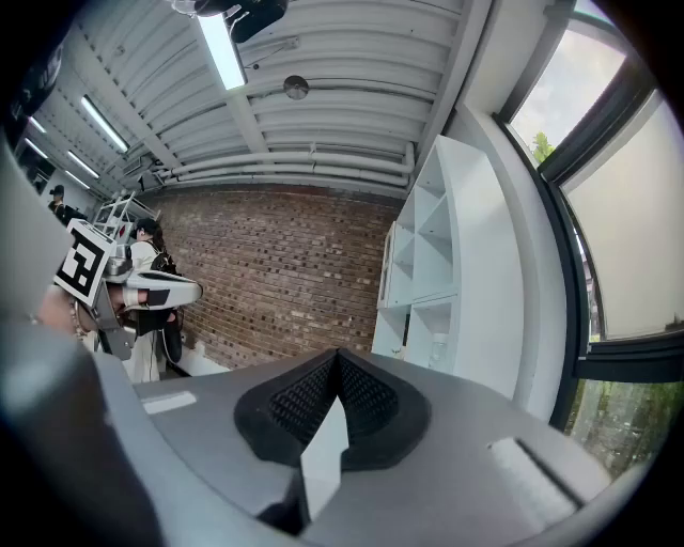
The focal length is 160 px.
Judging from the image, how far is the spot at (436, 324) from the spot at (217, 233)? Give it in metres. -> 2.29 m.
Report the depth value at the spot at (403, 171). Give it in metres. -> 1.32 m.
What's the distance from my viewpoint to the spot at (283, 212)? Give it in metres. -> 1.71 m.
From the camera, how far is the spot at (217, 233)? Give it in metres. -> 1.68 m.
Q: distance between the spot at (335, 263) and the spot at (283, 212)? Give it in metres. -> 0.85 m.
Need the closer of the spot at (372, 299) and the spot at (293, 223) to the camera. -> The spot at (372, 299).
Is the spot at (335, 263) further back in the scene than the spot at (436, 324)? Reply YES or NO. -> YES.
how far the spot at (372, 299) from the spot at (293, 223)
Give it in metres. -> 1.13 m.
